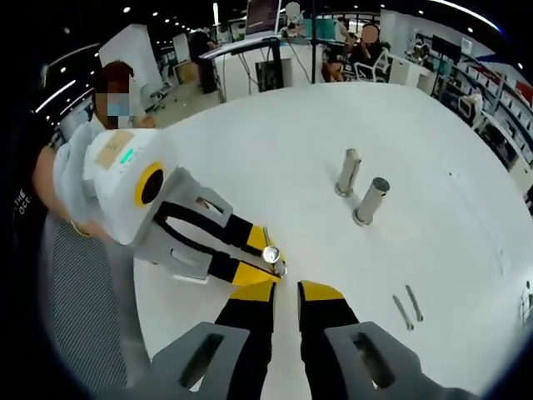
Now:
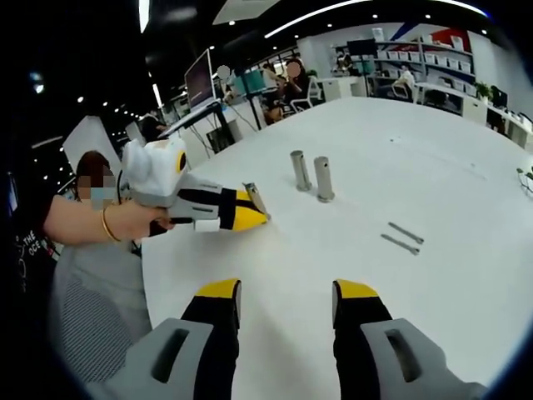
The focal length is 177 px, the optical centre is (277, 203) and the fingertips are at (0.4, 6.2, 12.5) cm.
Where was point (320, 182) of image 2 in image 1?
[367, 202]
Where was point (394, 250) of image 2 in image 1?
[395, 318]
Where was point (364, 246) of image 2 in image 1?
[372, 301]
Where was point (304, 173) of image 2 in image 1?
[352, 177]
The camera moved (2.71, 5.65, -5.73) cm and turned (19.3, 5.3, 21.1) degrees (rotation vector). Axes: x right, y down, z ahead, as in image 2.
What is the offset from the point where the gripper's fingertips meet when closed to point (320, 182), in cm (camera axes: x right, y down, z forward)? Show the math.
In image 1: (367, 202)
Lens distortion: small
Corrected for the turn = (367, 202) rotated by (-19.3, -5.3, -21.1) degrees = (354, 231)
Parallax in y = 231 - 182 = 49 px
Pixels from centre = 231 - 203 = 28 px
Depth = (focal length * move down - pixels from centre * move ahead) / parallax = (177 * 5.65 - 28 * (-5.73)) / 49 = (1000.05 - (-160.44)) / 49 = 1160.49 / 49 = 23.7 cm
Right of the camera ≈ 5.9 cm
Down from the camera ≈ -2.9 cm
From the fingertips = (right, down, depth) - fingertips = (5.9, -2.9, 23.7) - (0.4, 6.2, 12.5) = (5.5, -9.1, 11.2) cm
If I closed now, would that point be between the fingertips? no
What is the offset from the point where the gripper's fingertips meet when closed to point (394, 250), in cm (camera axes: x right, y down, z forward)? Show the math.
In image 1: (395, 318)
Lens distortion: too large to triangulate
Depth ≈ 16.0 cm
Right of the camera ≈ 12.9 cm
Down from the camera ≈ 5.2 cm
From the fingertips = (right, down, depth) - fingertips = (12.9, 5.2, 16.0) - (0.4, 6.2, 12.5) = (12.5, -1.0, 3.5) cm
If I closed now, would that point be between the fingertips? no
